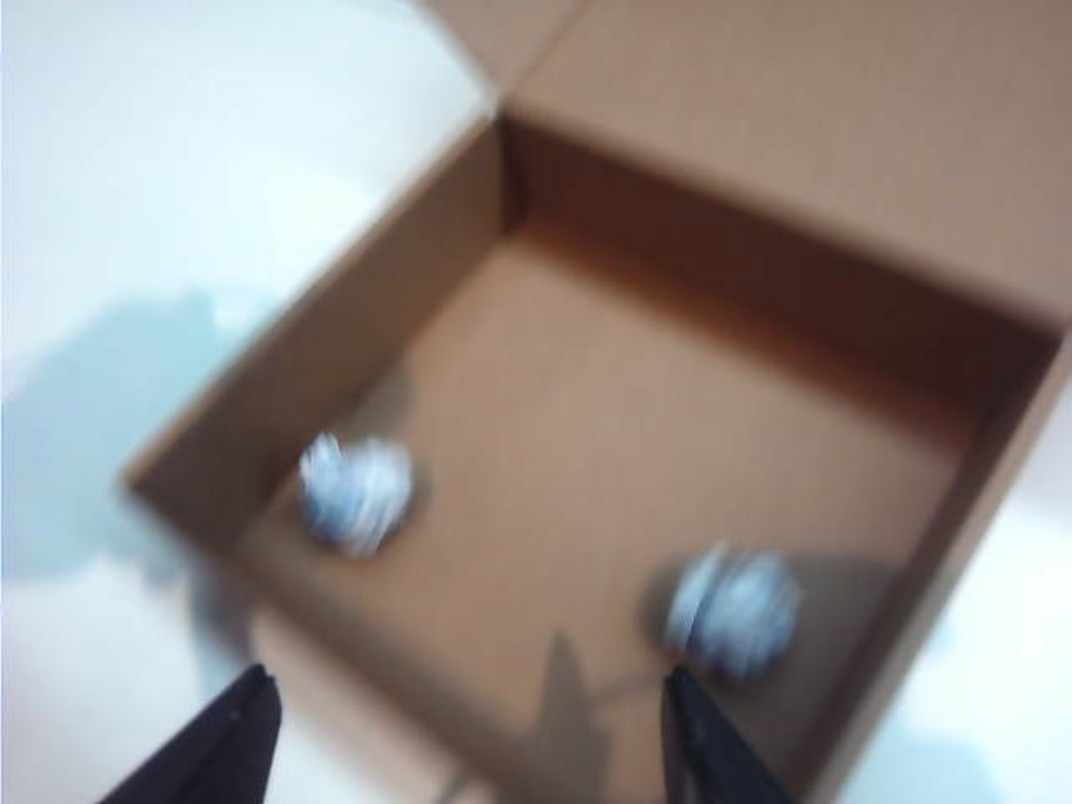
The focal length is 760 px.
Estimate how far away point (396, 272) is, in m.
0.277
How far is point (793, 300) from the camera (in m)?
0.264
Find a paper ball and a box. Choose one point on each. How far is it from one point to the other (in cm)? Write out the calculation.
Paper ball: at (355, 486), depth ≈ 25.5 cm
Box: at (734, 285), depth ≈ 27.7 cm
Difference in the image plane ≈ 15.0 cm
Depth difference = 27.7 - 25.5 = 2.2 cm
Total distance = sqrt(difference in the image plane^2 + depth difference^2) = sqrt(15.0^2 + 2.2^2) = 15.2 cm
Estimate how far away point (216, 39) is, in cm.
42.5
